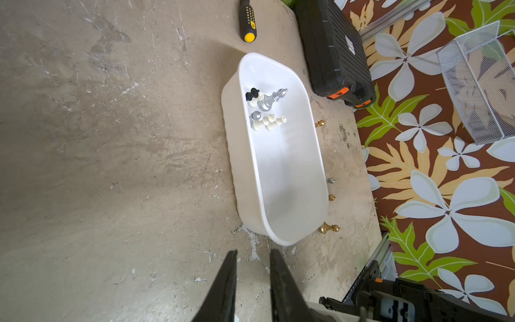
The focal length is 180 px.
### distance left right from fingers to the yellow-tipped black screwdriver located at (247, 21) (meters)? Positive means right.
-0.013

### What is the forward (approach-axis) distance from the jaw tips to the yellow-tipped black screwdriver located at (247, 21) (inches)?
12.7

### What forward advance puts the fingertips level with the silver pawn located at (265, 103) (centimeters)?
26.5

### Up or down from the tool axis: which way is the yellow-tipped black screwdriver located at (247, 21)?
up

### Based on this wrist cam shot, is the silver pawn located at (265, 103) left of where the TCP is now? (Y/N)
N

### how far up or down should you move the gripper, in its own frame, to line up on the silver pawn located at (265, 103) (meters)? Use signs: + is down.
-0.024

